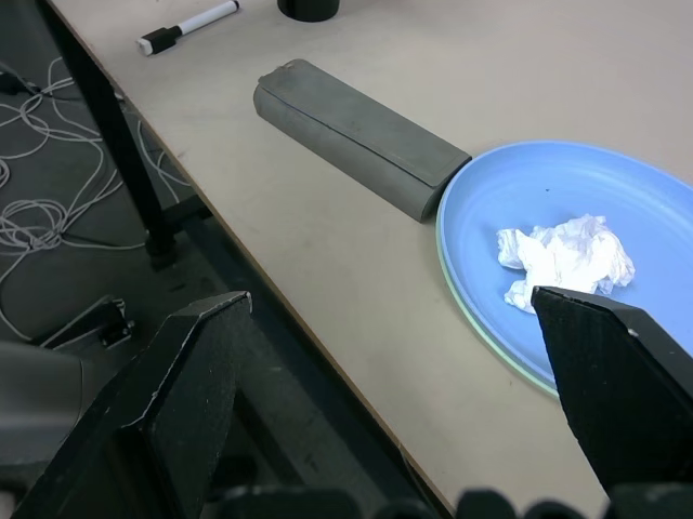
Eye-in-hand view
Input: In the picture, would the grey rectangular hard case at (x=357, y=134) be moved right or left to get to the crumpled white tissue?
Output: right
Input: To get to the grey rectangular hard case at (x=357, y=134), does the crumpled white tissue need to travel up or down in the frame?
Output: up
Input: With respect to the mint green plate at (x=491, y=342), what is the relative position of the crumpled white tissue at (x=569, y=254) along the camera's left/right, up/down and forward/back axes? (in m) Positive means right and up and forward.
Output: (+0.046, +0.043, +0.015)
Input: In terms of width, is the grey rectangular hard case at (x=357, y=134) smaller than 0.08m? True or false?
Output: true
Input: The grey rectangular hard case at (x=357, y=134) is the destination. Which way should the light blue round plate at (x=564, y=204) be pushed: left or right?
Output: left
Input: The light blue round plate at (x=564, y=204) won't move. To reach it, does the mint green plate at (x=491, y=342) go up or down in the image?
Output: up
